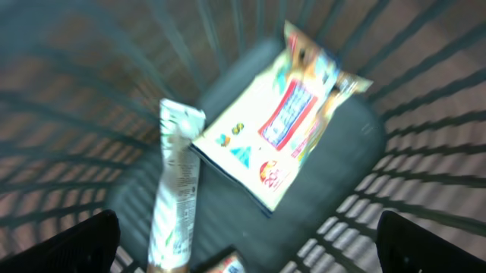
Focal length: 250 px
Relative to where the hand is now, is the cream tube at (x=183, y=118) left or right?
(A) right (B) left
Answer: B
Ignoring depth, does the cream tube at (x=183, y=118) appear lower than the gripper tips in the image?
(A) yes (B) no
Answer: B
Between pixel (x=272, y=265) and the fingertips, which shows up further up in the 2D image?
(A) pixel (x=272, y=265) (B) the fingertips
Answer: B
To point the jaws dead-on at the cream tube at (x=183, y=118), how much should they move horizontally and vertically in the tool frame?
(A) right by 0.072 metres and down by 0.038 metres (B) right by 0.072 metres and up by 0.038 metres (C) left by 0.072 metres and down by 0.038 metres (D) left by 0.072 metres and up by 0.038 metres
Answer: C
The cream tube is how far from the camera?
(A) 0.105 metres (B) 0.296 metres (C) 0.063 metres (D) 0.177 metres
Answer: B
